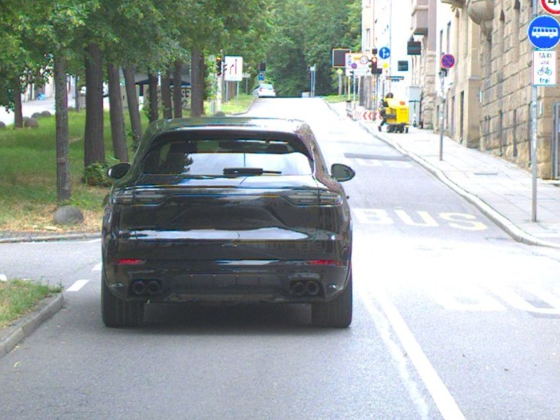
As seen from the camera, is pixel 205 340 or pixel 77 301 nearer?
pixel 205 340

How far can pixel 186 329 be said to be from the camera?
18.2 m

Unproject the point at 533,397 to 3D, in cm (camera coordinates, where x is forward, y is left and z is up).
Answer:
(1414, -155, -114)

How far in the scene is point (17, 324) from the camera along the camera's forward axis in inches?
680

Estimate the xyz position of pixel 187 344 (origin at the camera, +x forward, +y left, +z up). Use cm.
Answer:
(1697, 68, -99)

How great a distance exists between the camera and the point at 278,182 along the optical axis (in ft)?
56.1

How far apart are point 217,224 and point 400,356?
5.79ft

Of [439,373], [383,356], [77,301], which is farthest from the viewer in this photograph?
[77,301]

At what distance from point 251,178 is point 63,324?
94.7 inches

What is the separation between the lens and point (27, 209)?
3723cm

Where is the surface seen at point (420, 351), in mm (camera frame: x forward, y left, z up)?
(16630, -1012, -1008)

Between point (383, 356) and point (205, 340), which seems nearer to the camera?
point (383, 356)

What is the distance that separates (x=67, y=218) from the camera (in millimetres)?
36831

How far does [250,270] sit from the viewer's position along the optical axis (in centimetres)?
1703

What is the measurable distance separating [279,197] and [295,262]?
0.50 metres

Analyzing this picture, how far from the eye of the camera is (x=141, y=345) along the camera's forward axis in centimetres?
1694

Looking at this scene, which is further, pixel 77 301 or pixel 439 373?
pixel 77 301

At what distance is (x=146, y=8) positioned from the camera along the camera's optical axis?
36.2 m

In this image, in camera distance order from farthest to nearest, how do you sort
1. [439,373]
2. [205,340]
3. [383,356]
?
1. [205,340]
2. [383,356]
3. [439,373]

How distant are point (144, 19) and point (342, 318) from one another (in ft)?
66.1

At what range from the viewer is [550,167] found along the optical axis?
5770 cm

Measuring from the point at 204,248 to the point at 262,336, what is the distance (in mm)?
971

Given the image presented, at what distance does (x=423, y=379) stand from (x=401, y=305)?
6767 mm
